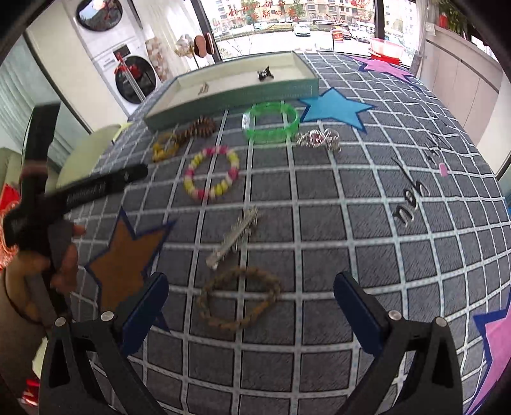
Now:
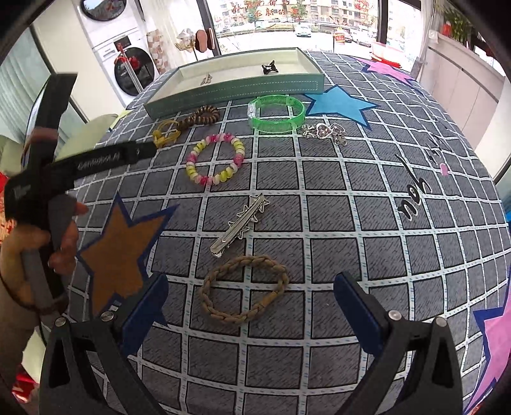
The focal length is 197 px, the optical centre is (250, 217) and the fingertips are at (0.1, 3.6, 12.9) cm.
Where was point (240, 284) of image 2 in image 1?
[235, 294]
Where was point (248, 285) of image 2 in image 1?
[242, 294]
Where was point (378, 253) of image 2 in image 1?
[370, 262]
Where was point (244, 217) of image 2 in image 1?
[238, 230]
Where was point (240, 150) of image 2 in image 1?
[235, 163]
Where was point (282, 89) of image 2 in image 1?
[277, 96]
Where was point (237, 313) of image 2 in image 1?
[232, 321]
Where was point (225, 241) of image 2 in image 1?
[220, 254]
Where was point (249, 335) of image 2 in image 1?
[244, 341]
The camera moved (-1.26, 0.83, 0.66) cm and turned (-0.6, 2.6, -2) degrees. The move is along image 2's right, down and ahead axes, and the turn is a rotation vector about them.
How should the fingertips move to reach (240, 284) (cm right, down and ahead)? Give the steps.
In image 1: (235, 294)
Lens distortion: small
With the camera's turn undone = (235, 294) rotated by (0.6, -2.6, 2) degrees = (223, 291)
Parallax in x = 223 - 240 = -17 px
Pixels from centre = 223 - 250 = -27 px
Depth = (focal length · move right - pixels from centre · move ahead) / parallax = (197 · (-1.26) - (-27) · 0.66) / (-17) = (-248.22 - (-17.82)) / (-17) = -230.4 / (-17) = 13.6 cm
Right of the camera ≈ -0.7 cm
Down from the camera ≈ 4.8 cm
Offset = (right, down, depth) - fingertips = (-0.7, 4.8, 13.6) - (0.1, 3.6, 12.9) = (-0.8, 1.2, 0.7) cm
Between the fingers? maybe
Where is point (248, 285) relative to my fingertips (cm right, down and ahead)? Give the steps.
In image 1: (242, 294)
Lens distortion: small
With the camera's turn undone = (242, 294) rotated by (0.6, -2.6, 2) degrees = (230, 291)
Parallax in x = 230 - 248 = -18 px
Pixels from centre = 230 - 250 = -20 px
Depth = (focal length · move right - pixels from centre · move ahead) / parallax = (197 · (-1.26) - (-20) · 0.66) / (-18) = (-248.22 - (-13.2)) / (-18) = -235.02 / (-18) = 13.1 cm
Right of the camera ≈ -0.1 cm
Down from the camera ≈ 4.7 cm
Offset = (right, down, depth) - fingertips = (-0.1, 4.7, 13.1) - (0.1, 3.6, 12.9) = (-0.2, 1.1, 0.2) cm
Between the fingers? maybe
